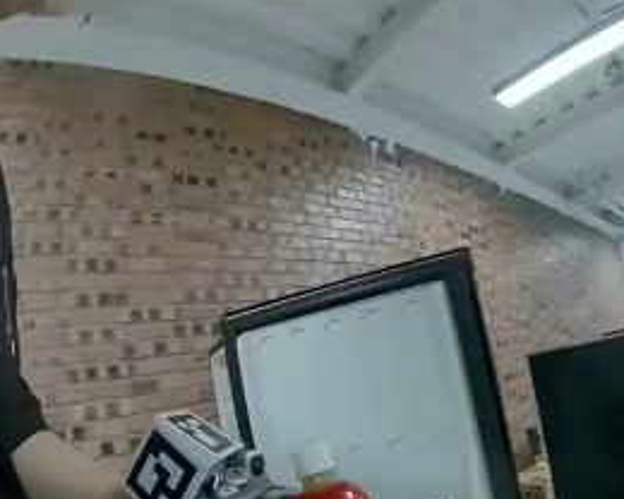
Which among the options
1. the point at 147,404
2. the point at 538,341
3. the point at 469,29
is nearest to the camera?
the point at 147,404

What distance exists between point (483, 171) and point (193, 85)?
7.271 ft

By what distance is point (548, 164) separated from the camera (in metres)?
3.291

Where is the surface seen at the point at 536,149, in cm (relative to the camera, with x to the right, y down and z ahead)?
(192.0, -99.2, 283.6)

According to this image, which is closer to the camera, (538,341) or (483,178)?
(538,341)

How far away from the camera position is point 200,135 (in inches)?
68.24

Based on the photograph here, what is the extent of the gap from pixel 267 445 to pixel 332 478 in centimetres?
32.2

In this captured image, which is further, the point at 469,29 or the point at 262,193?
the point at 469,29

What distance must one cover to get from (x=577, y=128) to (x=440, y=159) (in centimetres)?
132.2

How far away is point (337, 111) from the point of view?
2.194 meters

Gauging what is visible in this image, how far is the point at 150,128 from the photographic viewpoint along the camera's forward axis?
1.635 meters

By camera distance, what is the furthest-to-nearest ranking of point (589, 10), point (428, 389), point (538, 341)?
point (538, 341)
point (589, 10)
point (428, 389)

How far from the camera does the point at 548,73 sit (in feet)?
5.432

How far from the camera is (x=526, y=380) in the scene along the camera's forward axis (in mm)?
2191

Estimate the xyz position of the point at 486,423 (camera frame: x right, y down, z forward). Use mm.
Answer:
(200, 210, 365)

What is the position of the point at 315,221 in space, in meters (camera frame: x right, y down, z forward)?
(0.015, -0.135, 1.852)

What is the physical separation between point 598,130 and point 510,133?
2.927 feet

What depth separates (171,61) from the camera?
178.6 cm

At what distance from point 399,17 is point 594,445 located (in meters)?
2.244

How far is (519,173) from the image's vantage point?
10.488 ft

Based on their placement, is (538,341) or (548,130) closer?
(538,341)

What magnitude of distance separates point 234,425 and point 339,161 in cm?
152.0

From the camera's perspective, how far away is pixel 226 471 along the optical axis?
0.885ft
